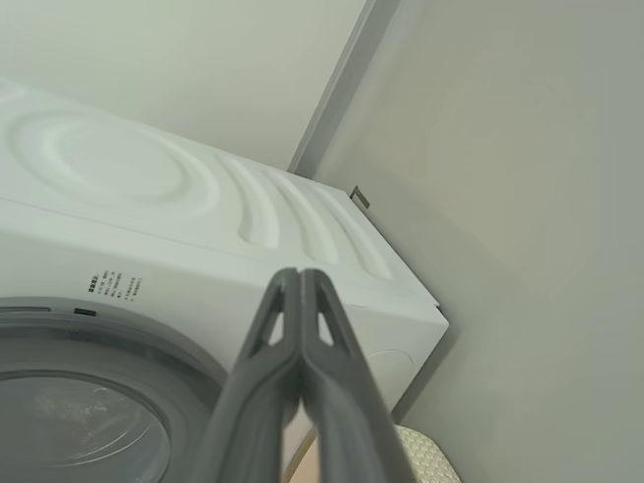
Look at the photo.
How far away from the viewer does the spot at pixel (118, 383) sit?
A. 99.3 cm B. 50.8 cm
B
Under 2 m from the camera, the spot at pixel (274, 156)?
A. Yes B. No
A
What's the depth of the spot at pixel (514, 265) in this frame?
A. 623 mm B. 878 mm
A
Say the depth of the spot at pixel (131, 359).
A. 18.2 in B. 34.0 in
A
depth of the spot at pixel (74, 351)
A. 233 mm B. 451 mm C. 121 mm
B
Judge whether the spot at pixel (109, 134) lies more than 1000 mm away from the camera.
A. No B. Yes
A
